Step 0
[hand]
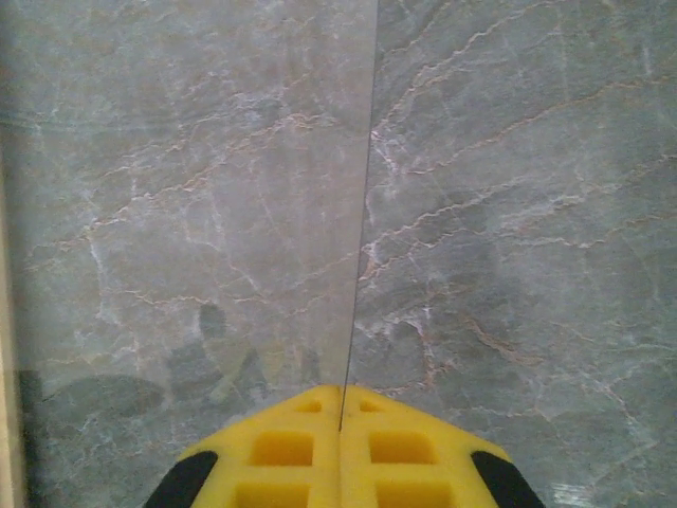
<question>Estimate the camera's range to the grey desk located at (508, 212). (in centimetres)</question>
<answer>Approximately 15.0 centimeters</answer>
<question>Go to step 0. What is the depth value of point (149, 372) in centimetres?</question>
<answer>Approximately 19.5 centimeters</answer>
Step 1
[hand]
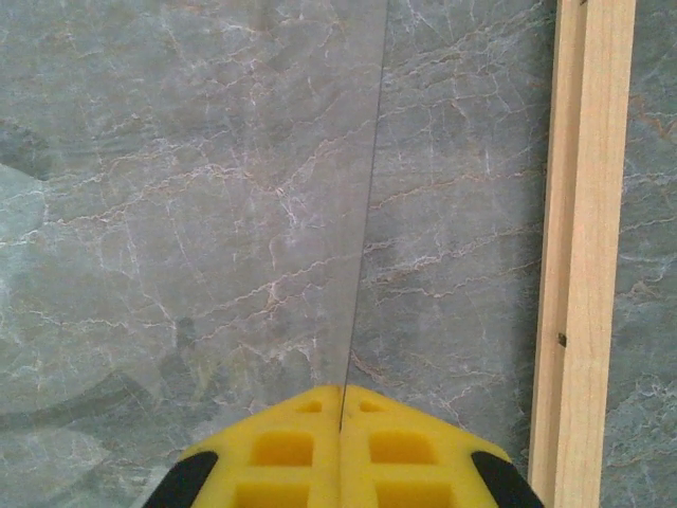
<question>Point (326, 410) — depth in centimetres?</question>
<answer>Approximately 7.8 centimeters</answer>
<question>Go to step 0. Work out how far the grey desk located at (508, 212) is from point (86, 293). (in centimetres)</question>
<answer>Approximately 19.7 centimeters</answer>
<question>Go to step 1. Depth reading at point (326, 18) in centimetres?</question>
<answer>Approximately 18.4 centimeters</answer>
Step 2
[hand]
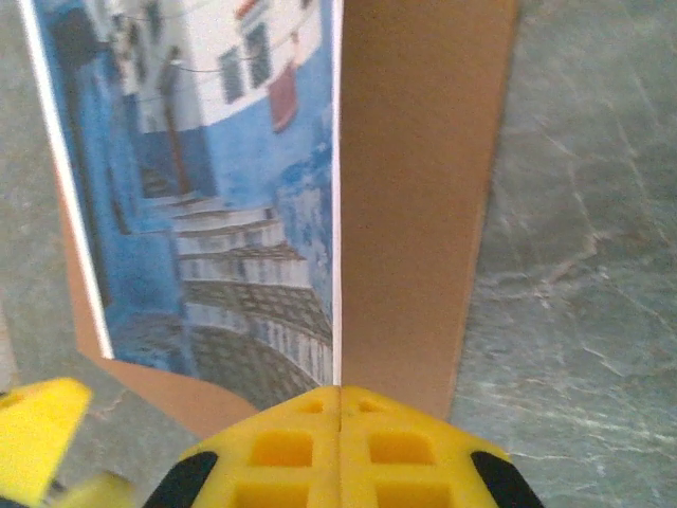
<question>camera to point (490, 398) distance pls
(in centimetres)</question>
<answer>Approximately 14.4 centimeters</answer>
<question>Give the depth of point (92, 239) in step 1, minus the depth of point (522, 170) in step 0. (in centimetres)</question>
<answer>4.8 centimeters</answer>
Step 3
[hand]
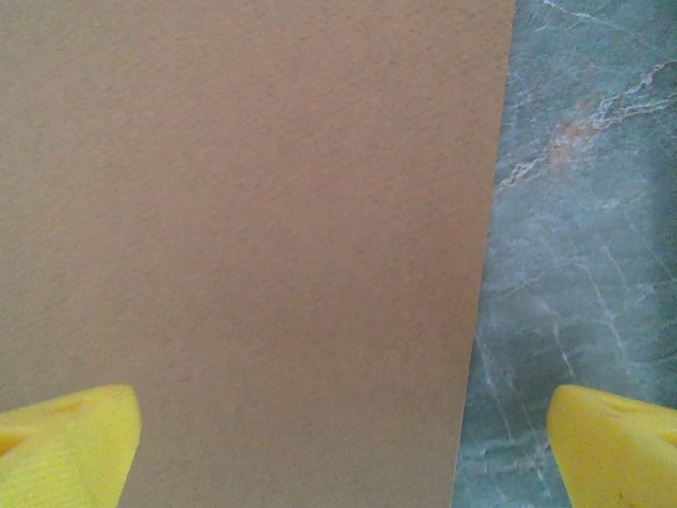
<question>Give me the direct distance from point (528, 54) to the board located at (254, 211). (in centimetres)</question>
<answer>Approximately 9.3 centimeters</answer>
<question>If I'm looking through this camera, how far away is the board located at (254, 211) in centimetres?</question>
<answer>Approximately 13.1 centimeters</answer>
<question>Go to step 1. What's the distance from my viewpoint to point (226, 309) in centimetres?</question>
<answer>Approximately 19.4 centimeters</answer>
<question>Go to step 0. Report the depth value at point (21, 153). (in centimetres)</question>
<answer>Approximately 20.7 centimeters</answer>
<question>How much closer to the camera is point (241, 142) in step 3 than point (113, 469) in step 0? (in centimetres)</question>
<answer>7.2 centimeters</answer>
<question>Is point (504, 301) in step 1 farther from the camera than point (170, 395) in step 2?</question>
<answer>No</answer>
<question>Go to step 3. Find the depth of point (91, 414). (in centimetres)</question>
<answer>Approximately 7.8 centimeters</answer>
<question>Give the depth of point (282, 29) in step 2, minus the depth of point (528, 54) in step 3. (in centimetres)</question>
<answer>4.3 centimeters</answer>
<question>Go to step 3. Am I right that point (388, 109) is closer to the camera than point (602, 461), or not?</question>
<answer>No</answer>
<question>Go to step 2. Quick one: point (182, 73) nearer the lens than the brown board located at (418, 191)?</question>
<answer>No</answer>
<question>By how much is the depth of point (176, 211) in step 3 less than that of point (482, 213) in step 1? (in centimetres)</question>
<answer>4.9 centimeters</answer>
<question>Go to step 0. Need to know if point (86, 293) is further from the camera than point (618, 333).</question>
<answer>Yes</answer>
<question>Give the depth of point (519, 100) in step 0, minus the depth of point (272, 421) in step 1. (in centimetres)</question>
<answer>7.3 centimeters</answer>
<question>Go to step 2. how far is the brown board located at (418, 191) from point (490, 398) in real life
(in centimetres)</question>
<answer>Approximately 7.7 centimeters</answer>
